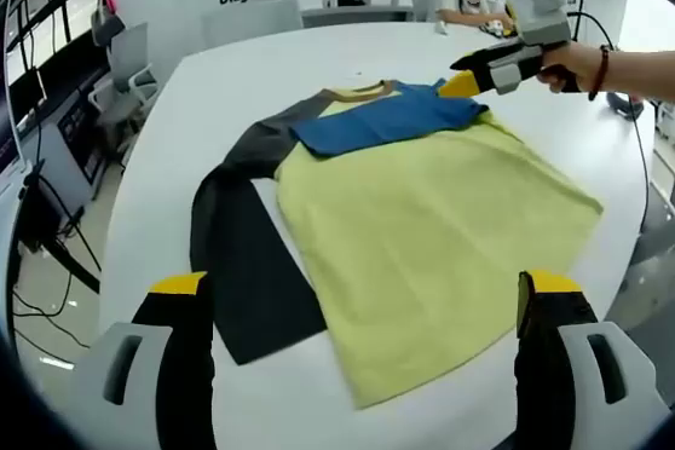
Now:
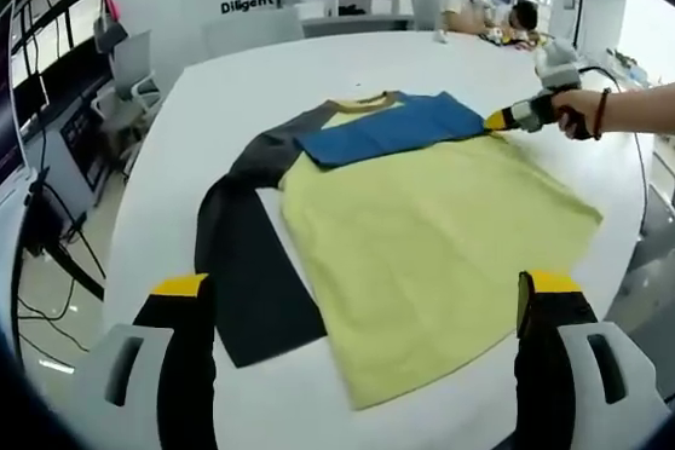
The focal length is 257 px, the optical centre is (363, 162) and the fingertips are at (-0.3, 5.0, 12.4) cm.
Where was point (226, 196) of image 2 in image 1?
[221, 188]
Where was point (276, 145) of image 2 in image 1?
[271, 135]
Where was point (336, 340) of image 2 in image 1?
[337, 336]
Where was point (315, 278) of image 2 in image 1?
[313, 271]
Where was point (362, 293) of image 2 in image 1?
[362, 286]
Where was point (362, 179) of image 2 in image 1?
[359, 169]
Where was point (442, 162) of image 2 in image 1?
[440, 151]
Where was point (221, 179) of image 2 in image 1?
[215, 170]
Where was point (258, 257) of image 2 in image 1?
[256, 250]
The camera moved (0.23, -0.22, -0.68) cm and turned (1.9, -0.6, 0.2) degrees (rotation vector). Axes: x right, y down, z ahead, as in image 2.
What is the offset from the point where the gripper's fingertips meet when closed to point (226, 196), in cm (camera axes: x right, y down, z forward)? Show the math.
Same point in image 1: (221, 188)
Lens distortion: too large to triangulate
Depth by eye ≈ 26.0 cm
Right of the camera ≈ -15.5 cm
Down from the camera ≈ 3.8 cm
From the fingertips = (right, down, depth) - fingertips = (-15.5, 3.8, 26.0) - (-0.3, 5.0, 12.4) = (-15.2, -1.2, 13.6) cm
Between the fingers? no
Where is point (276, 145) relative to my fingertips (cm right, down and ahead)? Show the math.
Same point in image 1: (271, 135)
Lens distortion: small
Without the rotation = (271, 135) rotated by (-1.9, 0.6, -0.2) degrees = (274, 144)
Disparity in x = 274 - 276 = -2 px, too small to triangulate
Depth by eye ≈ 34.9 cm
Right of the camera ≈ -12.4 cm
Down from the camera ≈ -2.4 cm
From the fingertips = (right, down, depth) - fingertips = (-12.4, -2.4, 34.9) - (-0.3, 5.0, 12.4) = (-12.1, -7.4, 22.5) cm
Between the fingers? no
